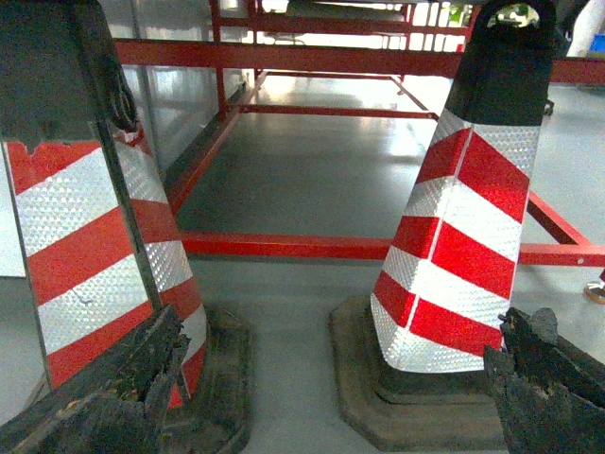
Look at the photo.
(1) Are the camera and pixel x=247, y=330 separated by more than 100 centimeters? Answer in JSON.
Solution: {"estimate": false}
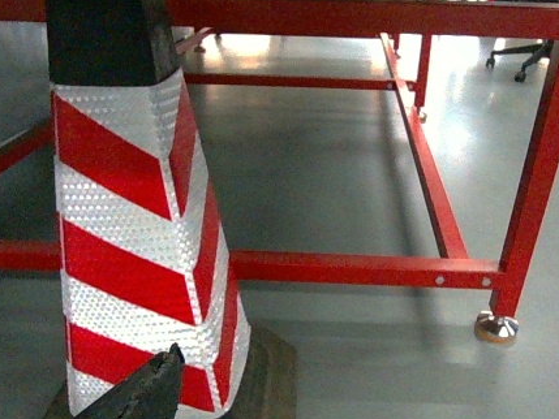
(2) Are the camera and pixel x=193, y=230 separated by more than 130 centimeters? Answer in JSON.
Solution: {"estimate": false}
